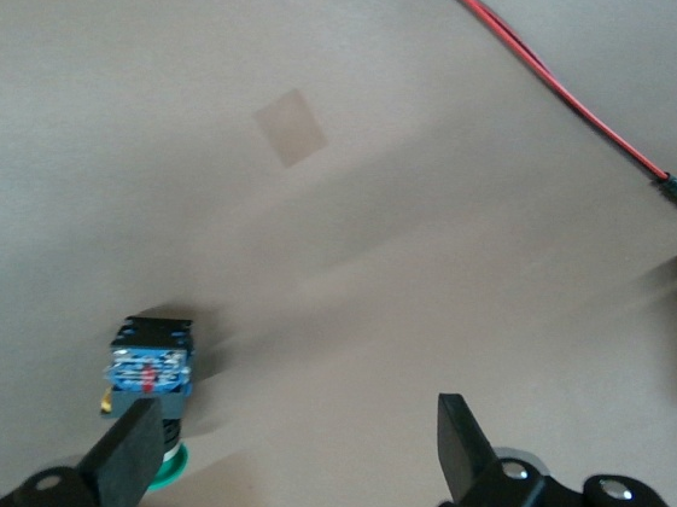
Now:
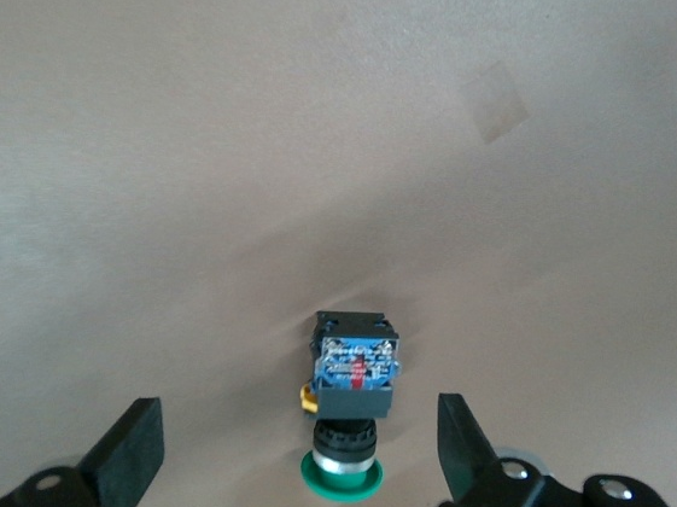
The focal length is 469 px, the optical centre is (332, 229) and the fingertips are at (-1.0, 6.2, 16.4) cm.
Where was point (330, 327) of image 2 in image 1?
[126, 335]
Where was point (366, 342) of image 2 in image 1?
[153, 352]
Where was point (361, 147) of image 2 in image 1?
[155, 173]
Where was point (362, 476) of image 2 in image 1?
[167, 465]
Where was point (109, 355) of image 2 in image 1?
out of view
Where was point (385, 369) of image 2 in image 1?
[173, 377]
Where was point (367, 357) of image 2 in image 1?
[155, 366]
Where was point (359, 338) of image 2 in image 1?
[146, 349]
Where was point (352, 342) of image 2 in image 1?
[141, 352]
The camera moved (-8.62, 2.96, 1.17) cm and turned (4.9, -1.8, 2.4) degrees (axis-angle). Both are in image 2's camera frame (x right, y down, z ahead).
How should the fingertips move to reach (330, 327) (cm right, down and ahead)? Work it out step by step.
Match in image 1: (126, 335)
Lens distortion: small
Corrected for the turn = (126, 335) rotated by (-4.9, 1.8, -2.4) degrees = (144, 385)
Parallax in x = 144 − 330 = -186 px
Pixels from centre = 144 − 332 = -188 px
Depth = (focal length × move right − pixels from centre × move ahead) / parallax = (469 × (-8.62) − (-188) × 1.17) / (-186) = (-4042.78 − (-219.96)) / (-186) = -3822.82 / (-186) = 20.6 cm
Right of the camera = (x − centre x) × depth / focal length = (330 − 332) × 20.6 / 469 = -0.1 cm
Down from the camera = (y − centre y) × depth / focal length = (327 − 229) × 20.6 / 469 = 4.3 cm
From the fingertips = (right, down, depth) − fingertips = (-0.1, 4.3, 20.6) − (-1.0, 6.2, 16.4) = (0.9, -1.9, 4.2) cm
Between the fingers? no
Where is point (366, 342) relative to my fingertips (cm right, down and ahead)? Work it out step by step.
Match in image 1: (153, 352)
Lens distortion: small
Corrected for the turn = (153, 352) rotated by (-4.9, 1.8, -2.4) degrees = (171, 402)
Parallax in x = 171 − 366 = -195 px
Pixels from centre = 171 − 332 = -161 px
Depth = (focal length × move right − pixels from centre × move ahead) / parallax = (469 × (-8.62) − (-161) × 1.17) / (-195) = (-4042.78 − (-188.37)) / (-195) = -3854.41 / (-195) = 19.8 cm
Right of the camera = (x − centre x) × depth / focal length = (366 − 332) × 19.8 / 469 = 1.4 cm
Down from the camera = (y − centre y) × depth / focal length = (342 − 229) × 19.8 / 469 = 4.8 cm
From the fingertips = (right, down, depth) − fingertips = (1.4, 4.8, 19.8) − (-1.0, 6.2, 16.4) = (2.4, -1.4, 3.4) cm
Between the fingers? no
